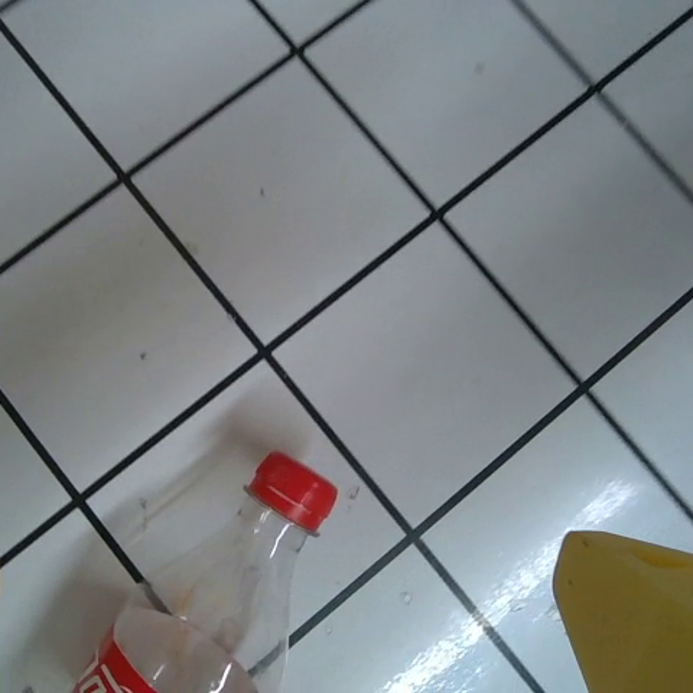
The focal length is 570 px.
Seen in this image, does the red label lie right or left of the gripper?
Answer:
left
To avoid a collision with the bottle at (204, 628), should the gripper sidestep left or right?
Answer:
right
